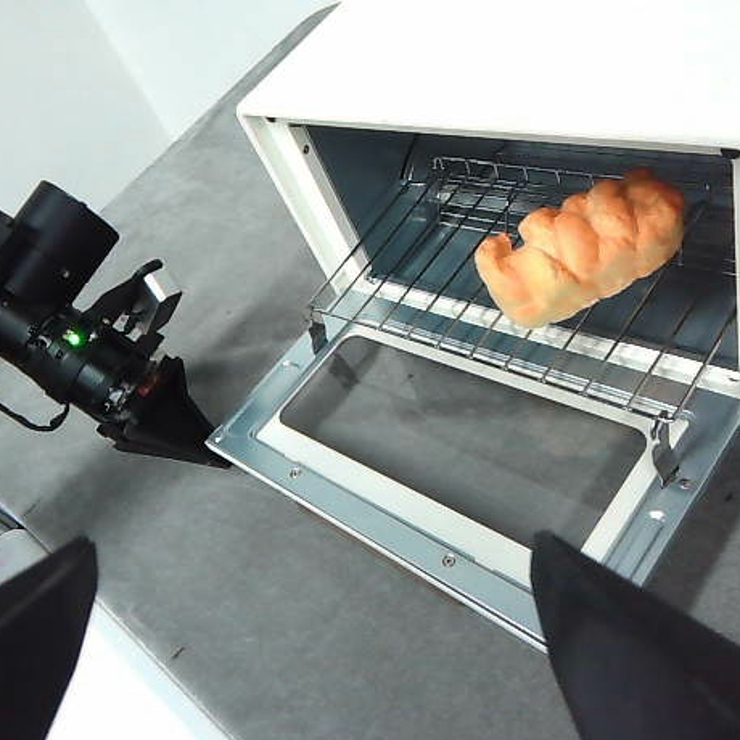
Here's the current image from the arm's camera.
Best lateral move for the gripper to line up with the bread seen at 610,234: right.
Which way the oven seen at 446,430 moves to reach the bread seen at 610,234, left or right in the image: right.
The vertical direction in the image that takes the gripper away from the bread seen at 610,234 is down.
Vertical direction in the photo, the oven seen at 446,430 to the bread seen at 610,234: up.
